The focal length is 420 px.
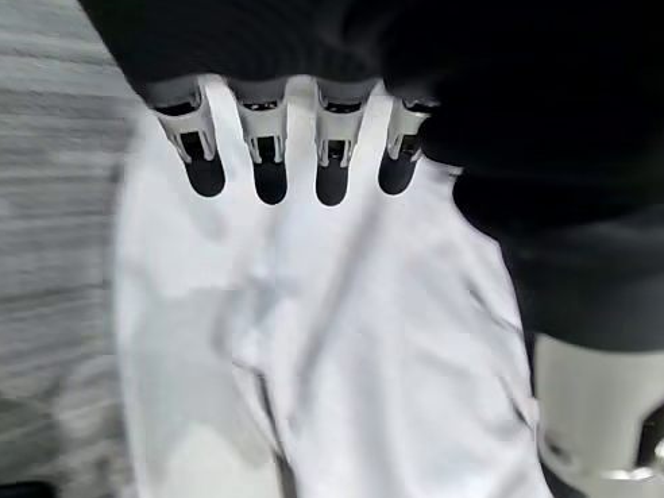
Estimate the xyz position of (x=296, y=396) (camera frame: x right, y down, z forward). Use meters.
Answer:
(-0.025, 0.100, 0.278)

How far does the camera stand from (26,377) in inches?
21.65

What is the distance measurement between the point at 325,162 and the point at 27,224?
0.579m

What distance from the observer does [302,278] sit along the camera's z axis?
29.5 cm

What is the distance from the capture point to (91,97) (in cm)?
65.5

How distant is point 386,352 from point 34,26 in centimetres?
69.1

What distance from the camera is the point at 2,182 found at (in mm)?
572

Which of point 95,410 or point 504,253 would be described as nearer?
point 504,253

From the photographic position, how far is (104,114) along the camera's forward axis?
0.661 m

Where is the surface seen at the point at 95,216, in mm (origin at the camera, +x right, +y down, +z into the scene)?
(-349, -46, 627)

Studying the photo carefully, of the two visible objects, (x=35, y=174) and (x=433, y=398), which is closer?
(x=433, y=398)

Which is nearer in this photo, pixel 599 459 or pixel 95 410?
pixel 599 459

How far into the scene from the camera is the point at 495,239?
0.211ft

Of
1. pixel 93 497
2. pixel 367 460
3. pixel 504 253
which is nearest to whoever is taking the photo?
pixel 504 253

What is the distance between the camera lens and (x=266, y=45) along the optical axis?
68mm

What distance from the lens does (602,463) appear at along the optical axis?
6.6 centimetres

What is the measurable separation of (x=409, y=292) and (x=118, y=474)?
0.558m

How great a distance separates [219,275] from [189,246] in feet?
0.099

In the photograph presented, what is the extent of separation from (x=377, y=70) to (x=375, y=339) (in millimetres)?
242

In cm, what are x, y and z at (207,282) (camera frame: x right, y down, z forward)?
(-8.9, 2.4, 29.8)

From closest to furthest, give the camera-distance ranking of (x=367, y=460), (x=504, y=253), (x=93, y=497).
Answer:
(x=504, y=253) < (x=367, y=460) < (x=93, y=497)

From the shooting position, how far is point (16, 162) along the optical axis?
1.920 feet

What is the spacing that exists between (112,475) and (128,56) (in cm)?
69.2
